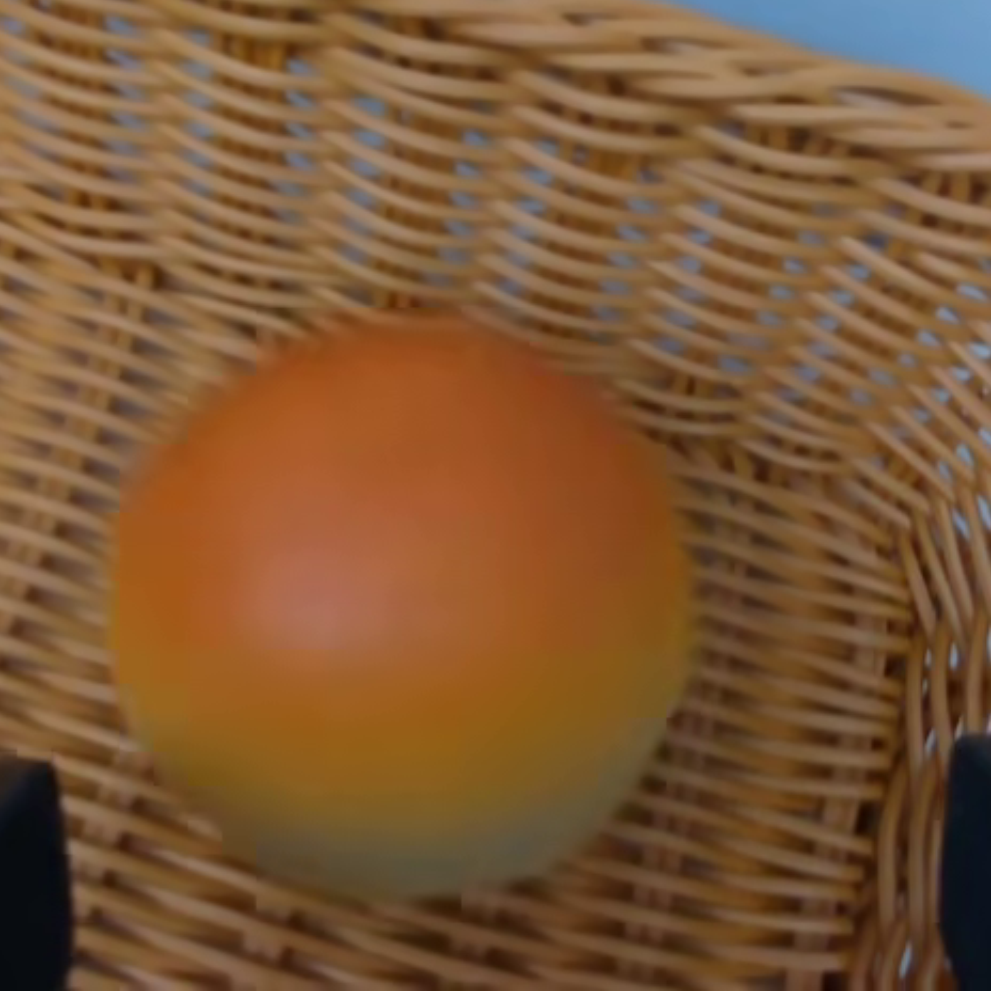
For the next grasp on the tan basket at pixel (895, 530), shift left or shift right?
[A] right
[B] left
A
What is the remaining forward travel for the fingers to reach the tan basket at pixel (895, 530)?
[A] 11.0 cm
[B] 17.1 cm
A
